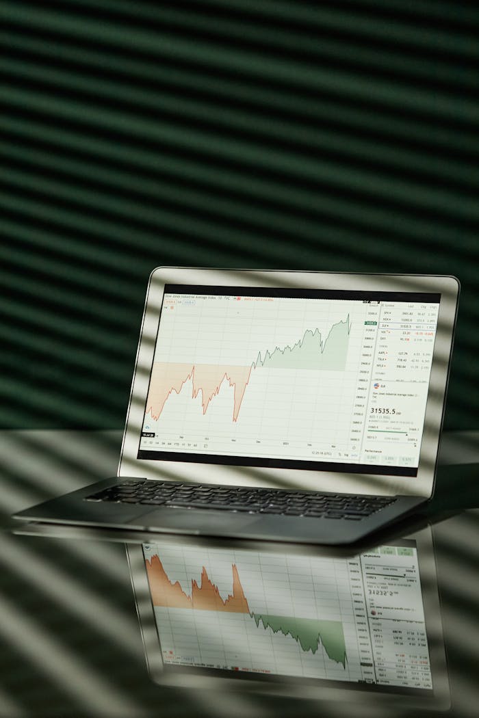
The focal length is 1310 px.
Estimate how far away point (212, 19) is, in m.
1.642
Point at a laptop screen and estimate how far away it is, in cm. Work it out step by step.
Pixel: (290, 379)
Edges: (150, 381), (430, 373)
Apparent size = √((430 - 150)² + (381 - 373)²) = 280 px
Actual size ≈ 26.7 cm
Depth = focal length · actual size / apparent size = 1310 · 26.7 / 280 = 124.9 cm
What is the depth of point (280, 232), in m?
1.660
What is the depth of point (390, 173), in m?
1.624
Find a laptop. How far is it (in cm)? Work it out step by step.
Pixel: (276, 407)
Edges: (18, 515), (452, 335)
Apparent size = √((452 - 18)² + (515 - 335)²) = 470 px
Actual size ≈ 44.3 cm
Depth = focal length · actual size / apparent size = 1310 · 44.3 / 470 = 123.5 cm
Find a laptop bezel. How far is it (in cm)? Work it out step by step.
Pixel: (281, 474)
Edges: (132, 393), (448, 373)
Apparent size = √((448 - 132)² + (393 - 373)²) = 317 px
Actual size ≈ 29.9 cm
Depth = focal length · actual size / apparent size = 1310 · 29.9 / 317 = 123.6 cm
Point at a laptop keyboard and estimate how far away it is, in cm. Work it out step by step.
Pixel: (244, 499)
Edges: (87, 497), (391, 503)
Apparent size = √((391 - 87)² + (503 - 497)²) = 304 px
Actual size ≈ 26.4 cm
Depth = focal length · actual size / apparent size = 1310 · 26.4 / 304 = 113.8 cm
